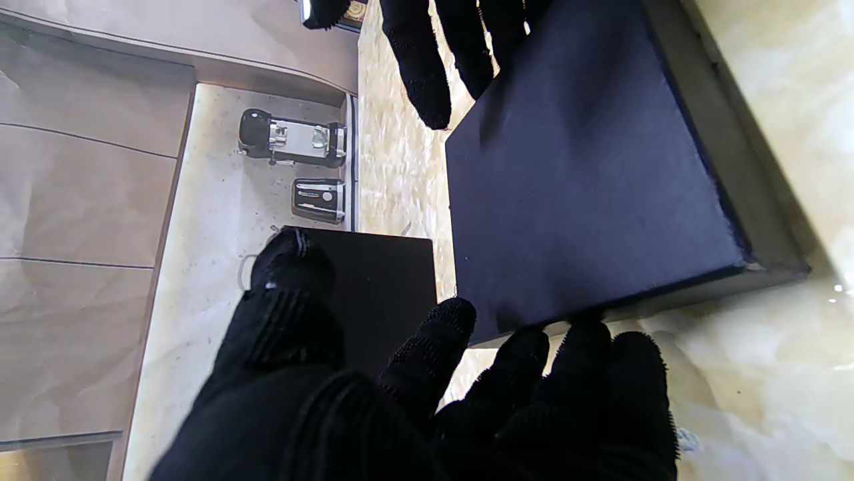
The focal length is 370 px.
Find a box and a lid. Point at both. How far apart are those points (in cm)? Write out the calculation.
Box: at (387, 294), depth: about 34.0 cm
Lid: at (587, 174), depth: about 13.6 cm
Gap in the image plane: about 11.9 cm
Depth gap = 34.0 - 13.6 = 20.4 cm
Straight-line distance = sqrt(gap in the image plane^2 + depth gap^2) = sqrt(11.9^2 + 20.4^2) = 23.6 cm
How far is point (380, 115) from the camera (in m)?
0.652
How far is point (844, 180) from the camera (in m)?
0.104
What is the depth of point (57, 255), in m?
0.521
